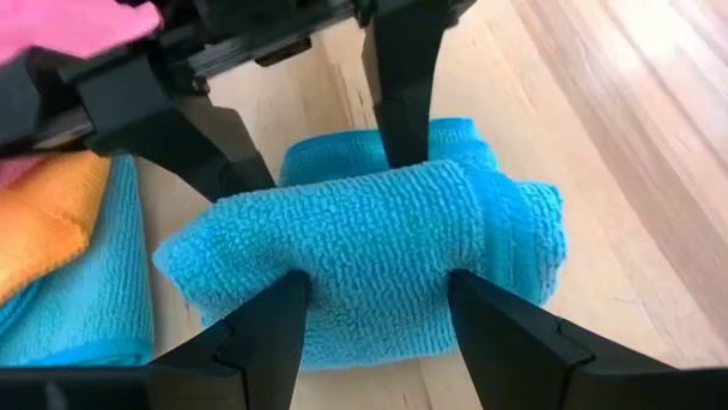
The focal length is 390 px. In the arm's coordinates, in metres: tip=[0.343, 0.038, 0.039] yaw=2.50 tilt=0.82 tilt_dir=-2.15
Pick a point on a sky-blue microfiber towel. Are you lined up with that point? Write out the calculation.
Sky-blue microfiber towel: at (363, 259)
Where the gripper would land if lowered vertically: (389, 284)
Offset right in the image ≈ -0.007 m
Offset up in the image ≈ 0.004 m
Image right, in the arm's axes = (cos(yaw), sin(yaw)) = (cos(2.50), sin(2.50)) = (-0.801, 0.598)
Image up, in the arm's axes = (-sin(yaw), cos(yaw)) = (-0.598, -0.801)
Move = offset right * image right + offset up * image up = -0.007 * (-0.801, 0.598) + 0.004 * (-0.598, -0.801) = (0.003, -0.007) m
Goal = tip + move = (0.343, 0.038) + (0.003, -0.007) = (0.346, 0.031) m
Length of the move = sqrt(0.003^2 + (-0.007)^2) = 0.008 m
Lined up (within 0.02 m)? 0.008 < 0.02, so yes
